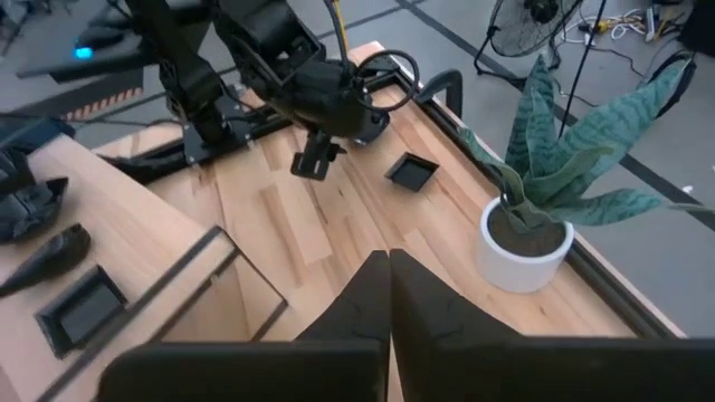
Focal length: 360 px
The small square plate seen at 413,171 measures 5.9 cm across.
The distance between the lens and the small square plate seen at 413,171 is 56.1 cm.
